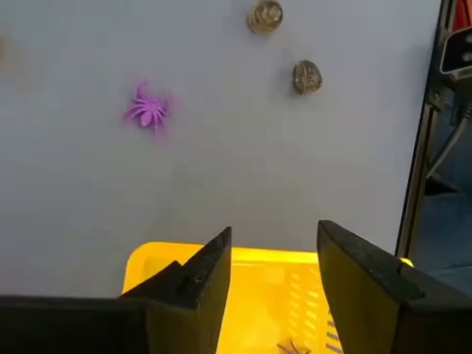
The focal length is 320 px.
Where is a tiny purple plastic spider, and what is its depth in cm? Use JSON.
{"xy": [150, 108], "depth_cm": 16.7}
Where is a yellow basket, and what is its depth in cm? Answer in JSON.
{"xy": [277, 315], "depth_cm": 19.7}
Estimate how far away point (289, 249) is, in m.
0.208
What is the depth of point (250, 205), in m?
0.195
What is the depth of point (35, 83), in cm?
14.5
